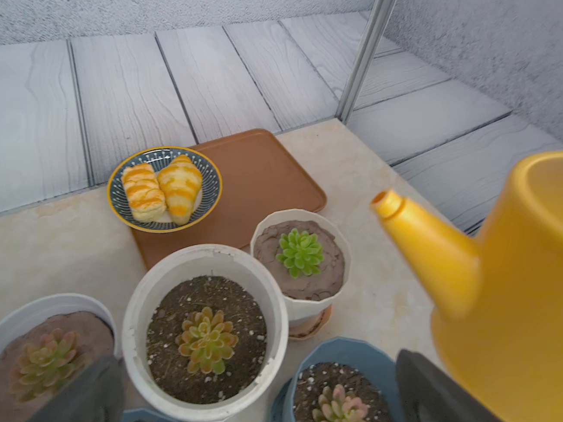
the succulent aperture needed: 6 cm
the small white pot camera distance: 35 cm
